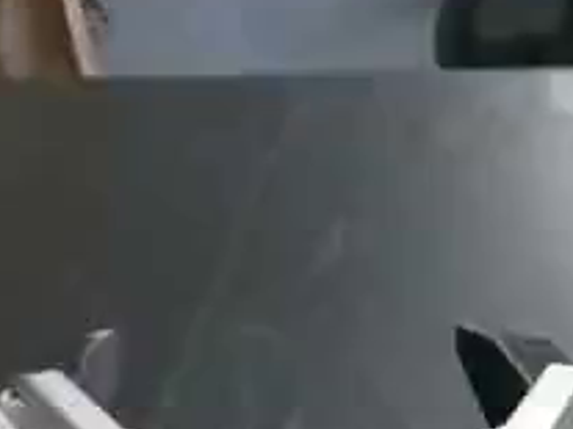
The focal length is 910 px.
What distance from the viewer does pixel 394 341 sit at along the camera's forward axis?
0.384m

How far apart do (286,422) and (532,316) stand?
0.379 feet

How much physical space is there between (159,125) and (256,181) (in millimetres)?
115

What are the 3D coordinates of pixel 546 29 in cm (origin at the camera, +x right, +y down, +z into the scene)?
(44.0, -31.7, 152.7)

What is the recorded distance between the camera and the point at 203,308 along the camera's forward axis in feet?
1.374

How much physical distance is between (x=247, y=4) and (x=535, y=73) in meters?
3.157

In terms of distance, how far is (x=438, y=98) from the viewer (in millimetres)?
594

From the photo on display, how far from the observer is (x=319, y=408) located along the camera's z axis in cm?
35.4

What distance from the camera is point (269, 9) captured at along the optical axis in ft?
11.661

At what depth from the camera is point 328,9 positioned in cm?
348.4

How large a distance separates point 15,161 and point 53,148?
2.7 centimetres

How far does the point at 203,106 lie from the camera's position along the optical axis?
0.626 meters

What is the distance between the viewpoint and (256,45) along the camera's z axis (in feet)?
10.590

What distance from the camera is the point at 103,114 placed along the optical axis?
0.631 m

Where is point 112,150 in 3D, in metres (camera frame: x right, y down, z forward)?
(-0.113, -0.042, 0.578)

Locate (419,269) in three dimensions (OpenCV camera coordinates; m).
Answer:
(0.061, 0.025, 0.426)
